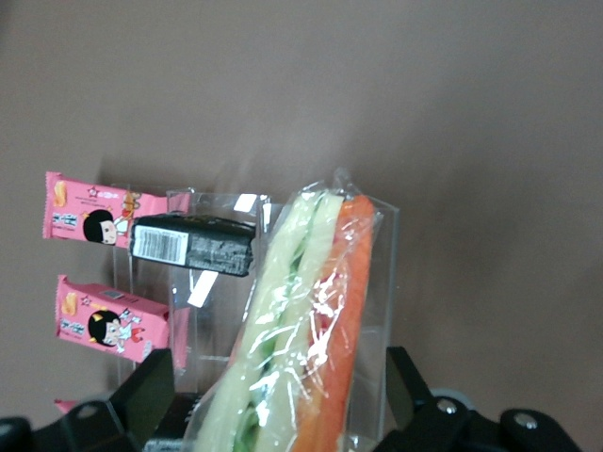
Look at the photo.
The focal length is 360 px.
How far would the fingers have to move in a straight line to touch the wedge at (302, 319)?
~0.019m
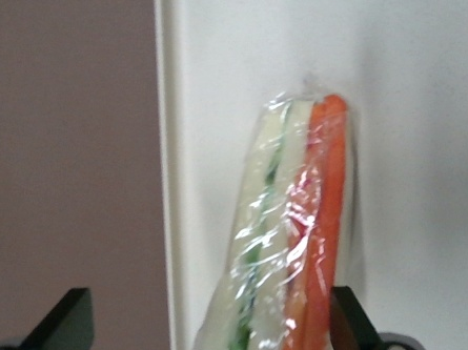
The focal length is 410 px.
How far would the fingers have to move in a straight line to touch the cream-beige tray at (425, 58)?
~0.146m
